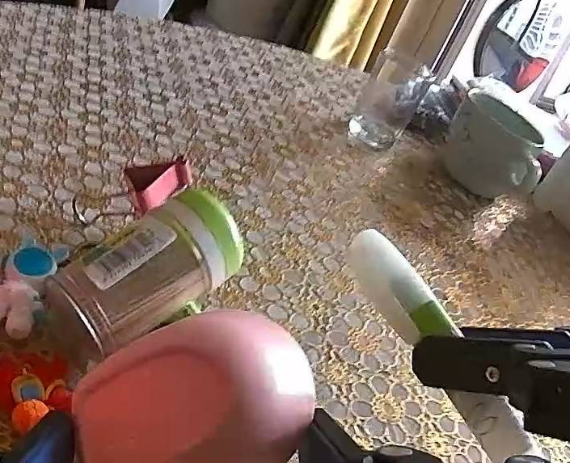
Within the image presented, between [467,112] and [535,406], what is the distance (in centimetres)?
43.1

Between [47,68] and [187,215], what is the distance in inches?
10.23

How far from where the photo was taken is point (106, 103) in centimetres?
42.8

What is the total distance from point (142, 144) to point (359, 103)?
8.80 inches

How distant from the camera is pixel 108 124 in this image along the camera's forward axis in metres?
0.407

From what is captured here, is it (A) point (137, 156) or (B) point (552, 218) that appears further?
(B) point (552, 218)

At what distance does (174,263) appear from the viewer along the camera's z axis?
0.795 feet

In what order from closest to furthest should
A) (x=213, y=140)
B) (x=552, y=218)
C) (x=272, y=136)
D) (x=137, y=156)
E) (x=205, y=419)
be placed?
(x=205, y=419), (x=137, y=156), (x=213, y=140), (x=272, y=136), (x=552, y=218)

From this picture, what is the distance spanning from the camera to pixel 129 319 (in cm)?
22.8

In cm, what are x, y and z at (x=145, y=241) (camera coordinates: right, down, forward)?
(-5.7, 0.4, 24.5)

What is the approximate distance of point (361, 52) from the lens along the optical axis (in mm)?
1840

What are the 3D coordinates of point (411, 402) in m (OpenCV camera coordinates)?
(0.071, 0.092, 0.318)

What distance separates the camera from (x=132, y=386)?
0.458ft

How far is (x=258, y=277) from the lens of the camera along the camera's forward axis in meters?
0.345

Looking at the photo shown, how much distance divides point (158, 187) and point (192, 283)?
64 millimetres

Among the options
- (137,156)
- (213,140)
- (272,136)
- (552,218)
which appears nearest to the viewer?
(137,156)

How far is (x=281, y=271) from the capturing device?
357 millimetres

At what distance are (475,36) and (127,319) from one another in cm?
195.4

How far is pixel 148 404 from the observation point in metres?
0.138

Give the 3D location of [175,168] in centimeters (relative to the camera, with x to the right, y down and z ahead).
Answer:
(-5.4, -3.1, 29.4)

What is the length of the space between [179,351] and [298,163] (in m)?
0.337

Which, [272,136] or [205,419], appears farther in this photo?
[272,136]

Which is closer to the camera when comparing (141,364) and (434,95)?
(141,364)
